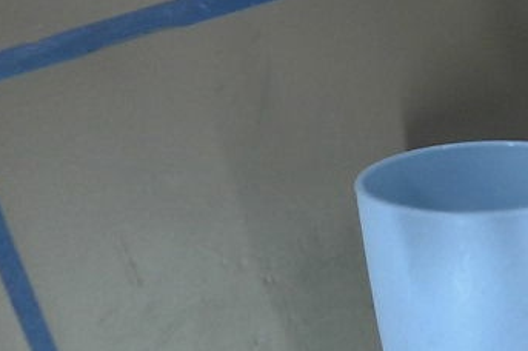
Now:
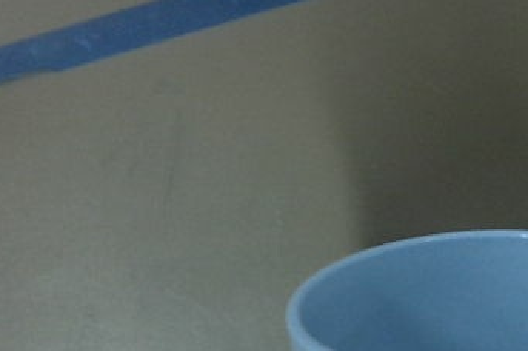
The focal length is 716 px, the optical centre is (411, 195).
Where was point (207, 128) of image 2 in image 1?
[288, 68]
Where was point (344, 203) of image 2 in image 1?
[385, 122]
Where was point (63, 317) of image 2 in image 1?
[186, 203]
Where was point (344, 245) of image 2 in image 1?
[385, 152]
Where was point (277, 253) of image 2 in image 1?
[338, 157]
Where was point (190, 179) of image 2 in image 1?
[276, 104]
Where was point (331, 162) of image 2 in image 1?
[376, 92]
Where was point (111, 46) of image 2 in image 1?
[221, 9]
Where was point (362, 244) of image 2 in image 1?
[398, 151]
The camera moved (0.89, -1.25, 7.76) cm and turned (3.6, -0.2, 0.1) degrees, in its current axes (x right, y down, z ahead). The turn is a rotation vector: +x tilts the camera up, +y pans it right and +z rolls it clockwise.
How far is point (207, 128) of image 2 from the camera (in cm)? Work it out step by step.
Match in image 1: (288, 68)
Lens distortion: small
Corrected for the turn = (288, 68) rotated by (-3.6, 0.2, -0.1) degrees = (291, 114)
Shift in x = 291 - 207 = 84 px
Pixels from centre = 291 - 411 = -120 px
Depth = (focal length × move right - pixels from centre × move ahead) / shift = (716 × 0.89 - (-120) × 7.76) / 84 = (637.24 - (-931.2)) / 84 = 1568.44 / 84 = 18.7 cm
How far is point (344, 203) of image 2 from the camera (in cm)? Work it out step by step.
Match in image 1: (385, 122)
Lens distortion: small
Corrected for the turn = (385, 122) rotated by (-3.6, 0.2, -0.1) degrees = (388, 167)
Shift in x = 388 - 344 = 44 px
Pixels from centre = 388 - 411 = -23 px
Depth = (focal length × move right - pixels from centre × move ahead) / shift = (716 × 0.89 - (-23) × 7.76) / 44 = (637.24 - (-178.48)) / 44 = 815.72 / 44 = 18.5 cm
